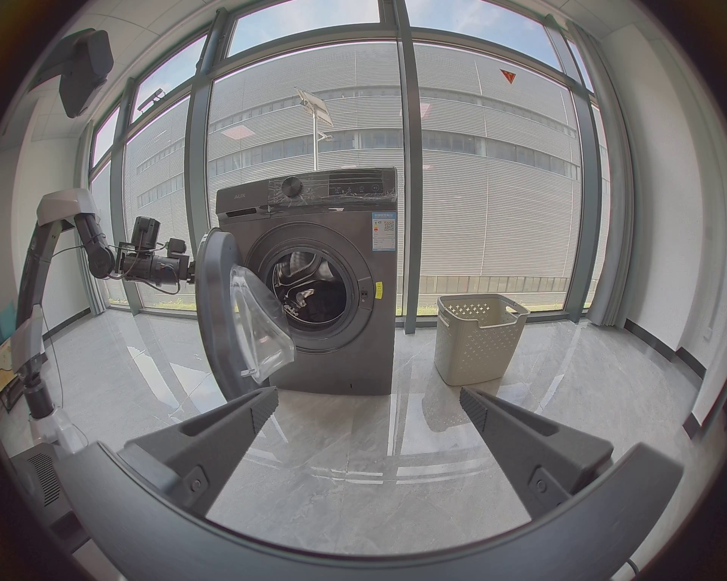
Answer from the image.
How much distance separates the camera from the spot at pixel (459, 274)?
about 119.0 centimetres
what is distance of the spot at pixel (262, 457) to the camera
about 48.0 centimetres
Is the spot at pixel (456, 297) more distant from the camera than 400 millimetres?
yep
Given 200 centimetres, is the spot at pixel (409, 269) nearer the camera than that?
yep
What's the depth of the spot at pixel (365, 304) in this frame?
about 61.6 centimetres
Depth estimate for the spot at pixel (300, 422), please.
about 63.3 centimetres
